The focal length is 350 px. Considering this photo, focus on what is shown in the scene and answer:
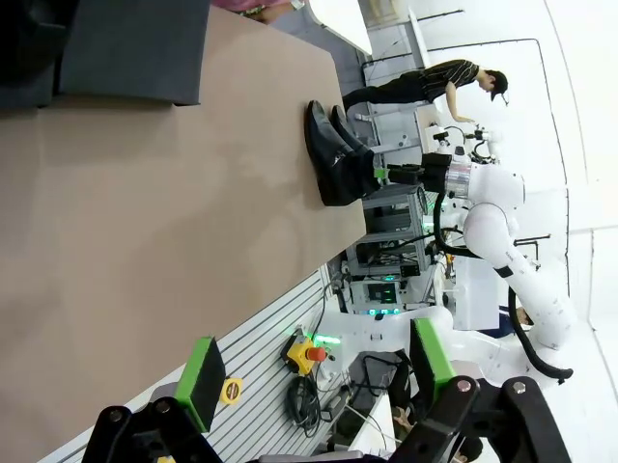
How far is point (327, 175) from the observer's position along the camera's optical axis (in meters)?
0.835

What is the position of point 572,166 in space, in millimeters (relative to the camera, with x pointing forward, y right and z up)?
(3188, 3025, 819)

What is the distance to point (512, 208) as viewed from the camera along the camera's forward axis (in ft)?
2.228

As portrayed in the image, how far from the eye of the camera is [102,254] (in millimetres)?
376

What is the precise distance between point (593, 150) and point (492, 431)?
447.3 cm

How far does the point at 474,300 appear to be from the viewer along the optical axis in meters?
2.617

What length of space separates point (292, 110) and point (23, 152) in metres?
0.604

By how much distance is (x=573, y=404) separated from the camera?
222.7 cm

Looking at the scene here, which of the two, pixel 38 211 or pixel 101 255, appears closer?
pixel 38 211

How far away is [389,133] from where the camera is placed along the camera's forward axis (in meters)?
3.998

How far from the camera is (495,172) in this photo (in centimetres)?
68.0

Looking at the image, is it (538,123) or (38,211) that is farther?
(538,123)

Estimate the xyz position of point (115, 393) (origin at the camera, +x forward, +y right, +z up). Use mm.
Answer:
(363, -244, -196)

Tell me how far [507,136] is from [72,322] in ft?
13.869

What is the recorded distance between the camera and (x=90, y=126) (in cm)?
36.2

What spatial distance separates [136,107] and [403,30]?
14.605 ft

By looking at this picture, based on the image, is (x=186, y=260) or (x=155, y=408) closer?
(x=155, y=408)

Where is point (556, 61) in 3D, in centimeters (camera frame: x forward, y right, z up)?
(296.6, 286.0, 204.2)

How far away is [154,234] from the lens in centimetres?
44.7

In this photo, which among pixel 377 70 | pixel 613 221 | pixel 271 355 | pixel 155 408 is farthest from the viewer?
pixel 377 70

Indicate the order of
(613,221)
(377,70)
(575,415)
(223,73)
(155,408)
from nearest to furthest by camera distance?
(155,408) → (223,73) → (575,415) → (613,221) → (377,70)

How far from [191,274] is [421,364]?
1.439 ft
